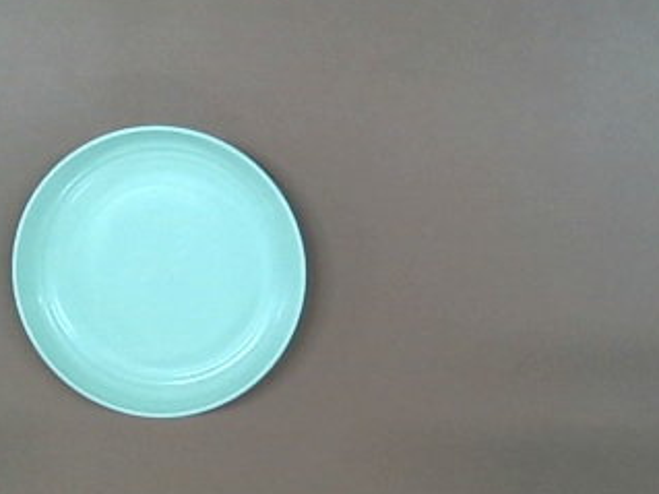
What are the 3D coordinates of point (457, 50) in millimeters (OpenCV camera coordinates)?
(84, -131, 549)

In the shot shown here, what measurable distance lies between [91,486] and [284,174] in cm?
26.8

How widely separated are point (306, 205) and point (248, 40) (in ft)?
0.388

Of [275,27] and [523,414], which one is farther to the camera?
[523,414]

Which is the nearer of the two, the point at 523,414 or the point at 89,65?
the point at 89,65

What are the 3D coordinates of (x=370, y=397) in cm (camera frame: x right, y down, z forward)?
(2.8, 10.8, 57.2)

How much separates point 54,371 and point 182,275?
0.118 meters

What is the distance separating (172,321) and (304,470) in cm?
14.5

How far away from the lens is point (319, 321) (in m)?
0.564

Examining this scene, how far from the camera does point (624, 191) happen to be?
0.565 m

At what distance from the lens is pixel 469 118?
21.82 inches

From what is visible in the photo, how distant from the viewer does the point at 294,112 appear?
1.798 feet

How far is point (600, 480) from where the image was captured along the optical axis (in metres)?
0.586

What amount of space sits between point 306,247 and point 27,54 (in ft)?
0.763

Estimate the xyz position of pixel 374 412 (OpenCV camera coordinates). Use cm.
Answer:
(3.1, 11.8, 57.3)

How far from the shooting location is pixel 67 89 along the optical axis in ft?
1.768

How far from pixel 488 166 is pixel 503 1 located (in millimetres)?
109

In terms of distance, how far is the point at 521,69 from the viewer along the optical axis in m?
0.552

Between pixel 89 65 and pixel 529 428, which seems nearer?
pixel 89 65

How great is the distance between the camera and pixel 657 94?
558 mm

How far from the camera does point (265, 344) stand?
21.55 inches
